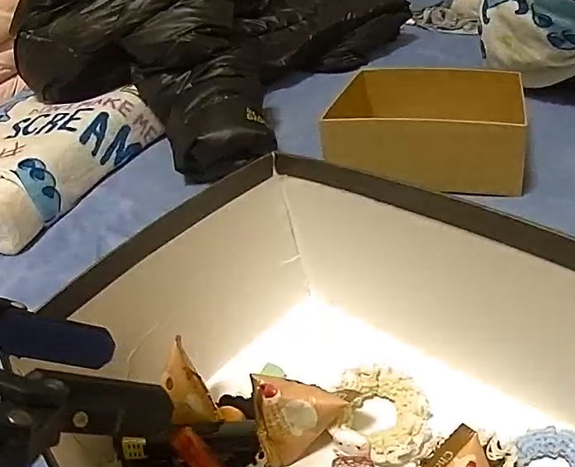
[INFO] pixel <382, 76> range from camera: 61.0 centimeters
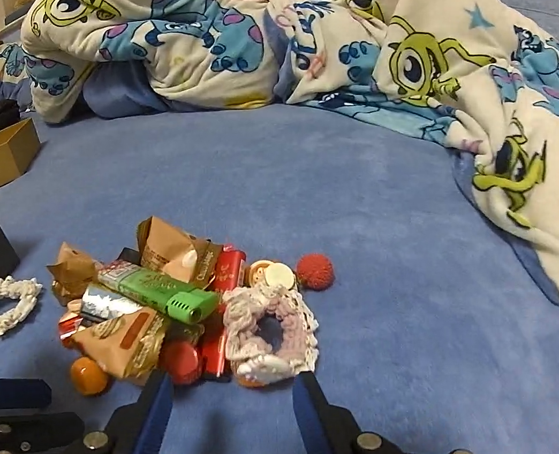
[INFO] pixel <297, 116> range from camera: 51.2 centimeters
